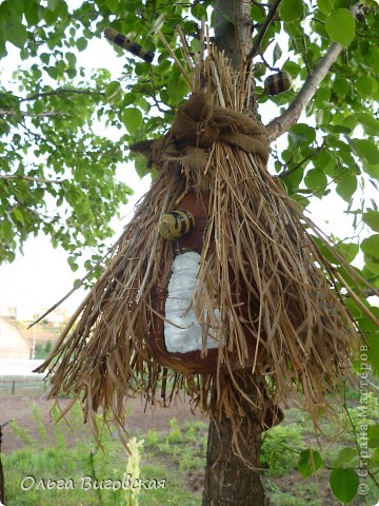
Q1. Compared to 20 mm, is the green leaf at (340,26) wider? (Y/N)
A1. Y

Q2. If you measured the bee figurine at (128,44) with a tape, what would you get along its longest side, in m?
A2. around 0.074 m

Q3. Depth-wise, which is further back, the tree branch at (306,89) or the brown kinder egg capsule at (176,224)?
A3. That would be the tree branch.

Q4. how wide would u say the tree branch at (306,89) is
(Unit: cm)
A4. Best guess: 2.1 cm.

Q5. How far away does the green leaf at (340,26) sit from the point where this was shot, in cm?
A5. Roughly 97.5 cm.

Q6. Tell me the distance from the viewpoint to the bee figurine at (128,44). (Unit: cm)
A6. Approximately 97.3 cm.

